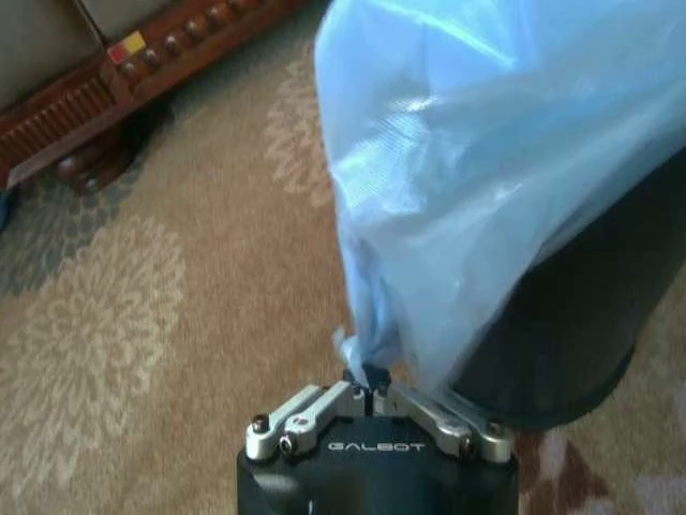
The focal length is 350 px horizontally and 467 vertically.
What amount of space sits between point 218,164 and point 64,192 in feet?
1.244

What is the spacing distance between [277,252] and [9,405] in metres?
0.424

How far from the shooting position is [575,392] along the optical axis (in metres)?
0.267

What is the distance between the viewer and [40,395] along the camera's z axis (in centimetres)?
49.2

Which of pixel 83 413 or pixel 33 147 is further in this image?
pixel 33 147

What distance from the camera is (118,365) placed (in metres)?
0.476

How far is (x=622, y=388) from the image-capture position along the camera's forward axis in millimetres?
303

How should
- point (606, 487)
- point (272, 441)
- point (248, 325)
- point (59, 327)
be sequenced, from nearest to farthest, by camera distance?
point (272, 441) < point (606, 487) < point (248, 325) < point (59, 327)

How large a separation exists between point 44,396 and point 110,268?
16.2 cm

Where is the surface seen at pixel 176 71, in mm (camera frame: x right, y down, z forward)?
(-299, -246, 602)

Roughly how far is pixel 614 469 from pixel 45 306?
2.563 feet

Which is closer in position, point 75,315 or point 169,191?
point 75,315

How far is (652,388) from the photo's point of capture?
0.297 meters

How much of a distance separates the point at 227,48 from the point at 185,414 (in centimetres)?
46.4

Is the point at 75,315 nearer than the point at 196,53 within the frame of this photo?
Yes

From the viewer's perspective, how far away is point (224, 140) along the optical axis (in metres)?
0.640

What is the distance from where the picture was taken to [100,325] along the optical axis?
52.0cm

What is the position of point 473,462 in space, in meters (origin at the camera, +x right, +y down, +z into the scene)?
(0.042, 0.051, 0.117)

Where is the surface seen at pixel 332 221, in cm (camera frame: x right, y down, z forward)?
(-2.2, -4.1, 48.6)

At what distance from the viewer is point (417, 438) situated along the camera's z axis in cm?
13.0

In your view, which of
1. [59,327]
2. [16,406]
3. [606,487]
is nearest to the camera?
[606,487]

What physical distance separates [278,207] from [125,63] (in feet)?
1.061

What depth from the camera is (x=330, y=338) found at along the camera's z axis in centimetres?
40.4
